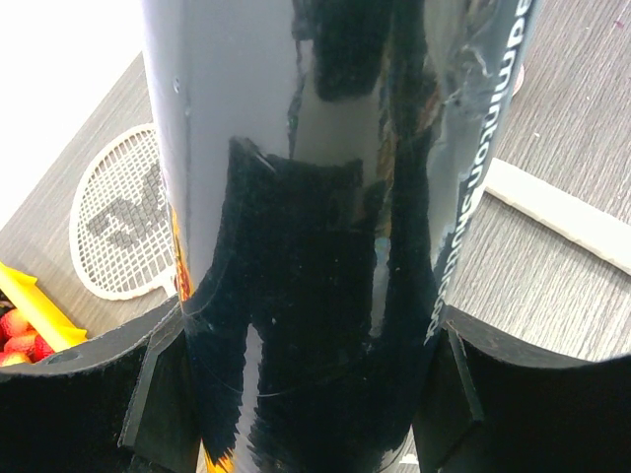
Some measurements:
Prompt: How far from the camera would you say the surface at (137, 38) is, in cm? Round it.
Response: 60

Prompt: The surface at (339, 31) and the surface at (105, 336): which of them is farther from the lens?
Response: surface at (105, 336)

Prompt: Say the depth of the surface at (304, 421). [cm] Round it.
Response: 8

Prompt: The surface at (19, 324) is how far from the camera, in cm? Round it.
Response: 40

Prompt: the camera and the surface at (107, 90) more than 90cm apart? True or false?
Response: false

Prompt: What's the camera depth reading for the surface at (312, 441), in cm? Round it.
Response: 9

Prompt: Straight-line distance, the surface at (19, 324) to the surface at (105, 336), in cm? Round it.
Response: 41

